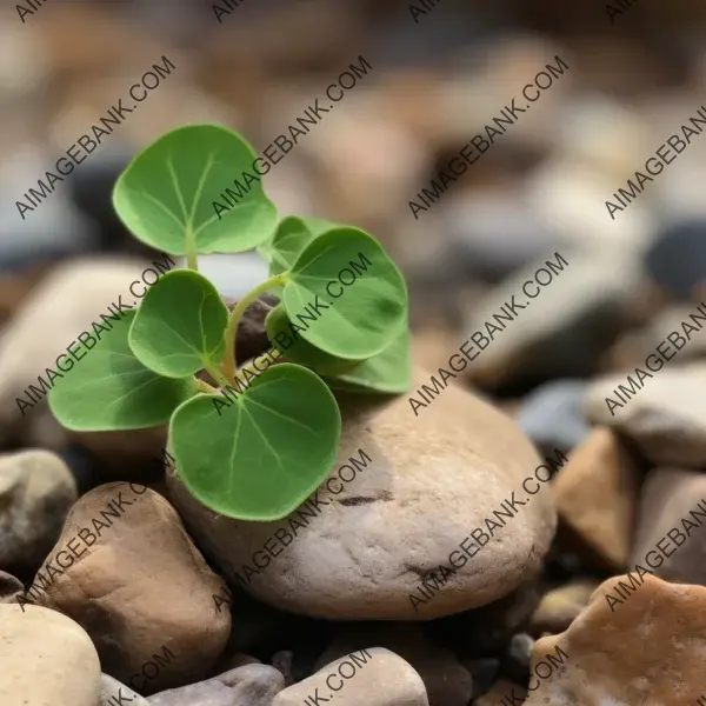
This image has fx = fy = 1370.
**Can the hand, opened 0.03 meters, get around the seedling? Answer in JSON.**
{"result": false}

**Would you say the green leaf at [258, 444] is wider than 0.01 meters? Answer in JSON.**
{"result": true}

**Along the viewing direction, how far away is the large smooth rock at [394, 518]? (in m) Answer in JSON.**
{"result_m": 0.187}

**What's the z-distance of the green leaf at [258, 444] from the camera? (in m) Answer in JSON.**
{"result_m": 0.183}

